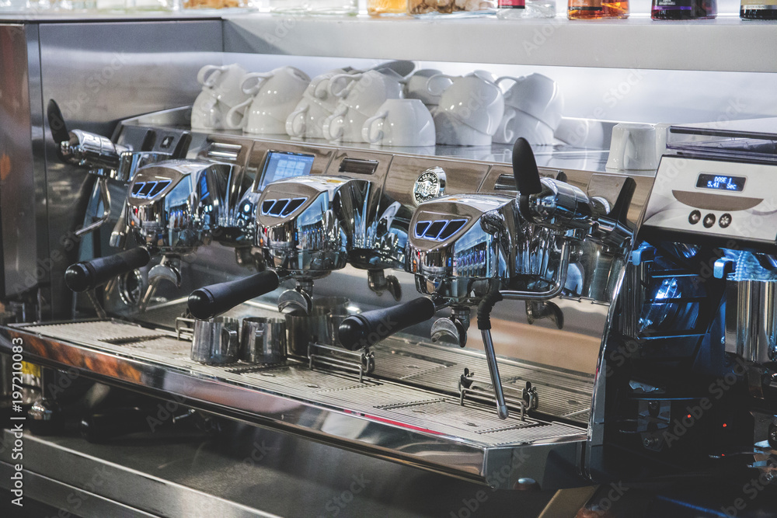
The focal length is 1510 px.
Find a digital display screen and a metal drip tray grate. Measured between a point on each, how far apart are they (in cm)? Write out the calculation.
Digital display screen: pixel (285, 166), depth ≈ 236.8 cm
Metal drip tray grate: pixel (326, 400), depth ≈ 202.8 cm
Gap across the image ≈ 34.4 cm
Depth gap = 236.8 - 202.8 = 34.0 cm
Straight-line distance = sqrt(gap across the image^2 + depth gap^2) = sqrt(34.4^2 + 34.0^2) = 48.4 cm
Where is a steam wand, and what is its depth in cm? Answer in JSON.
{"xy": [489, 345], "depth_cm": 193.8}
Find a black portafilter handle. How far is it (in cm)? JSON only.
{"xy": [383, 323], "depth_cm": 190.0}
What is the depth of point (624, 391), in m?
1.92
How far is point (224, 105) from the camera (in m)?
2.64
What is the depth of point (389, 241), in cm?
218.6
